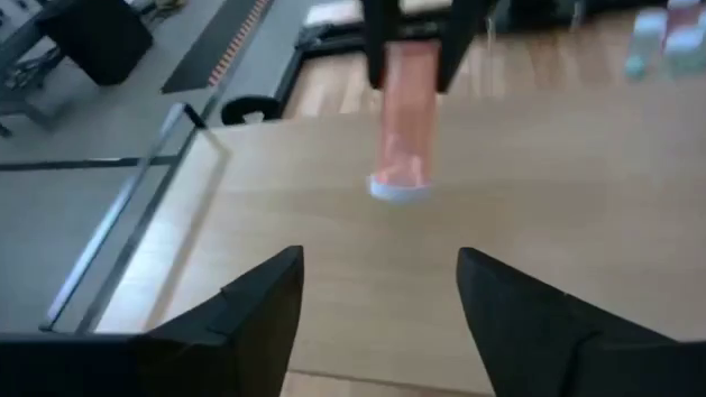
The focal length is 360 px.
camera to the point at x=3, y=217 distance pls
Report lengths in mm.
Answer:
2182 millimeters
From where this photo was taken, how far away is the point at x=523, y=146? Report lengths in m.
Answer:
0.229 meters
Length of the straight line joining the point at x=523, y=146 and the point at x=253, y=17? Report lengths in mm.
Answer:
3040 millimeters
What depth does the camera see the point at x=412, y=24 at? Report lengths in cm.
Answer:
58.4 centimeters
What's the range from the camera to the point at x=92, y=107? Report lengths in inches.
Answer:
106.7 inches
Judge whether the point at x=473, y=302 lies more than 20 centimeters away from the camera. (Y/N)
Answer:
N
